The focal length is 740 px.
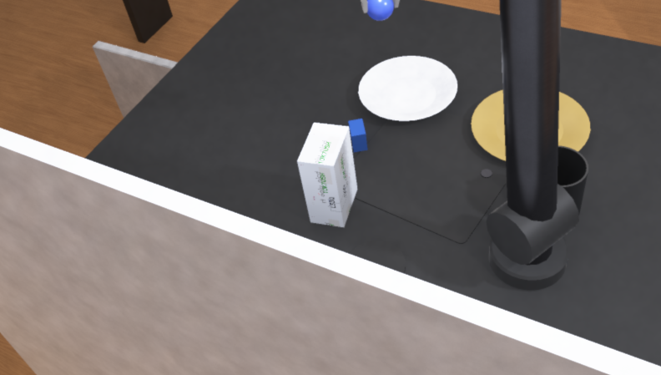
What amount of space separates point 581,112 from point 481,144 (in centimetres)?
20.0

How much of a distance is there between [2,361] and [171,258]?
1743mm

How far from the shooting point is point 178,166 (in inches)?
56.21

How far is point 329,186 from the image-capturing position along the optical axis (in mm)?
1202

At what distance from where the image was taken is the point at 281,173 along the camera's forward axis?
54.43 inches

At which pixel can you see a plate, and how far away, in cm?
(407, 88), 149.1 cm

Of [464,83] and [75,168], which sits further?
[464,83]

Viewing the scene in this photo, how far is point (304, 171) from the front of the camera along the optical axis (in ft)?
3.908

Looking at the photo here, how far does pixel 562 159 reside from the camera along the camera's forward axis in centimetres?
122.2

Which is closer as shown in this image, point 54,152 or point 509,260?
point 54,152

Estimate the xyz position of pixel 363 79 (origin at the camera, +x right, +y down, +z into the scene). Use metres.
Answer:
(0.066, -0.217, 1.495)

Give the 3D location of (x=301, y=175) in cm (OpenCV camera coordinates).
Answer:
(-4.7, -1.9, 120.1)

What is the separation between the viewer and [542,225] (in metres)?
1.067

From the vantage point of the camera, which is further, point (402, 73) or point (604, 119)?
point (402, 73)

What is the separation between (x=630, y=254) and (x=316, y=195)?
508 mm

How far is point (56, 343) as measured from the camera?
1263 mm

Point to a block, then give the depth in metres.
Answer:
(357, 135), 1.363 metres

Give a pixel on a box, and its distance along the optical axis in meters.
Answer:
(328, 174), 1.179 meters

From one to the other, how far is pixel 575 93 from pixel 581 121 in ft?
0.326

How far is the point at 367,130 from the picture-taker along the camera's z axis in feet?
4.696

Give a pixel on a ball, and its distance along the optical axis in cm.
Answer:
[380, 6], 112.3 cm
